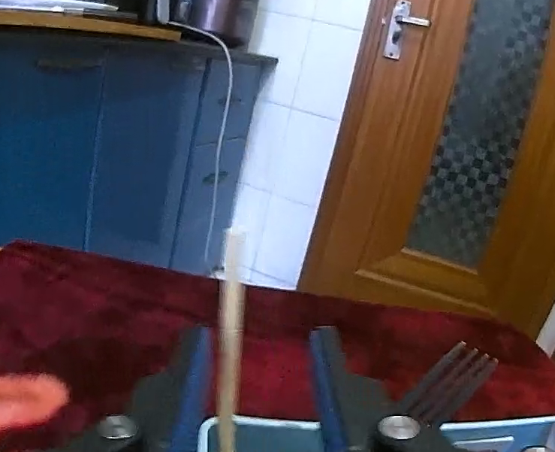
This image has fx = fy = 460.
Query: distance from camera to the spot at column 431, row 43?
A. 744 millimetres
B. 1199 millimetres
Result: B. 1199 millimetres
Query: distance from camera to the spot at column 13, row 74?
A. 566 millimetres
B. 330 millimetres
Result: A. 566 millimetres
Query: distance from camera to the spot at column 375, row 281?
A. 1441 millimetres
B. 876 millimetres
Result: A. 1441 millimetres
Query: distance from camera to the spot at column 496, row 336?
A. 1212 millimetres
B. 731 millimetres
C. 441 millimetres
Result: C. 441 millimetres
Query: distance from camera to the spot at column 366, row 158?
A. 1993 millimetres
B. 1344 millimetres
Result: B. 1344 millimetres
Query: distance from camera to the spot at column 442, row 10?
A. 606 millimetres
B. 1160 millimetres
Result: B. 1160 millimetres
